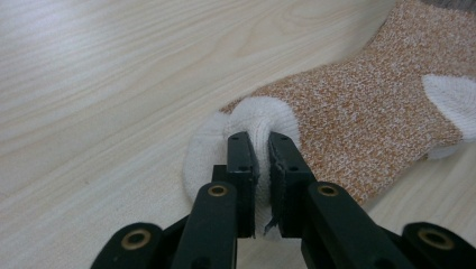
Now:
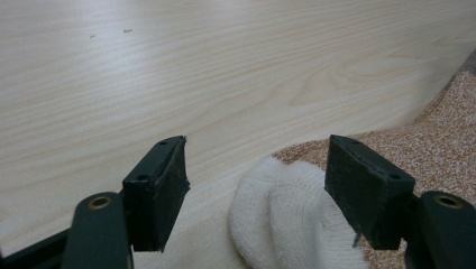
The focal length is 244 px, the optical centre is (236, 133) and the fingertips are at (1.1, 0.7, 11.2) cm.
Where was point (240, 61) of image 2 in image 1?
[180, 13]
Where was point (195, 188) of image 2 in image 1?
[146, 152]
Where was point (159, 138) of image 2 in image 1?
[101, 106]
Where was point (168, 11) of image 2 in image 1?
out of view
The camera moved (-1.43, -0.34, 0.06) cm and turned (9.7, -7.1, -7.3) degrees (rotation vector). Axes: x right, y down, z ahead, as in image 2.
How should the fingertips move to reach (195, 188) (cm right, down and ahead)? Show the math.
Same point in image 1: (146, 152)
Lens distortion: small
Without the rotation = (146, 152) rotated by (-9.7, 7.1, 7.3) degrees = (173, 183)
Disparity in x = 173 - 195 = -22 px
Pixels from centre = 173 - 236 = -63 px
Depth = (focal length * move right - pixels from centre * move ahead) / disparity = (244 * (-1.43) - (-63) * 0.06) / (-22) = (-348.92 - (-3.78)) / (-22) = -345.14 / (-22) = 15.7 cm
Right of the camera = (x - centre x) * depth / focal length = (195 - 236) * 15.7 / 244 = -2.6 cm
Down from the camera = (y - centre y) * depth / focal length = (188 - 133) * 15.7 / 244 = 3.5 cm
From the fingertips = (right, down, depth) - fingertips = (-2.6, 3.5, 15.7) - (1.1, 0.7, 11.2) = (-3.7, 2.8, 4.5) cm
If I closed now, would that point be between the fingertips? no
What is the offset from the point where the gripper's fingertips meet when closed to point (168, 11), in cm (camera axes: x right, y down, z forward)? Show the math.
Same point in image 1: out of view, so can't triangulate
Estimated depth ≈ 27.5 cm
Right of the camera ≈ -7.7 cm
Down from the camera ≈ -13.9 cm
From the fingertips = (right, down, depth) - fingertips = (-7.7, -13.9, 27.5) - (1.1, 0.7, 11.2) = (-8.8, -14.6, 16.3) cm
If I closed now, would that point be between the fingertips? no
